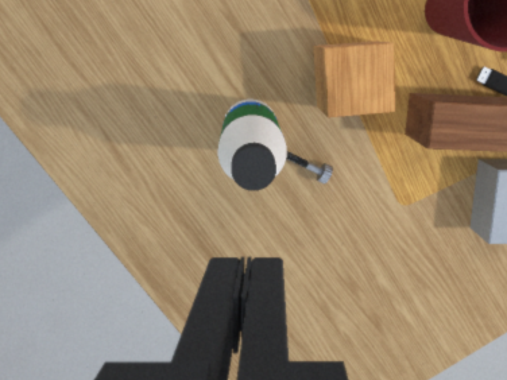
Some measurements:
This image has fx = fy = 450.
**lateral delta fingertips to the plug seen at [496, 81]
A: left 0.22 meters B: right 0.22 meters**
B

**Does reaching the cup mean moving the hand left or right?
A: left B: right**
B

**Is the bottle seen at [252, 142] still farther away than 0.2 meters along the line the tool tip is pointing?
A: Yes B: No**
B

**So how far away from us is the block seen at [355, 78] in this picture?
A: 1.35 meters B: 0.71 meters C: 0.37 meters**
C

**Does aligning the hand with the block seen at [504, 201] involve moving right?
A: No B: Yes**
B

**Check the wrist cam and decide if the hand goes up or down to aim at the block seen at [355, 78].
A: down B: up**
B

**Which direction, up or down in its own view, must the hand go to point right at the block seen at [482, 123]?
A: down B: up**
B

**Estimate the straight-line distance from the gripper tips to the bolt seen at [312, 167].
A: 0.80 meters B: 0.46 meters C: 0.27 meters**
C

